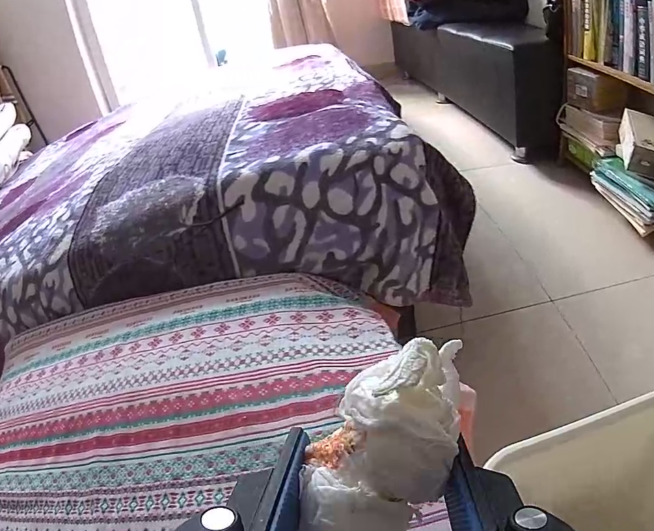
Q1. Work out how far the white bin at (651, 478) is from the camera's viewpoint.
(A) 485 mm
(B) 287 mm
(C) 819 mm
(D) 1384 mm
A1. B

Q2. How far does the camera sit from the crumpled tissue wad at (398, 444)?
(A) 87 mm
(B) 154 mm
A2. A

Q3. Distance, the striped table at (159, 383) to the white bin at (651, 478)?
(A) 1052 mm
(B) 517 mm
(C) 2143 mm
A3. B

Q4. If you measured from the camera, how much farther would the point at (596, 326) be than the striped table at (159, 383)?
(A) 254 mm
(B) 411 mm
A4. A

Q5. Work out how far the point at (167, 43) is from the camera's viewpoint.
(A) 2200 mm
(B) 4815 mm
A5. A

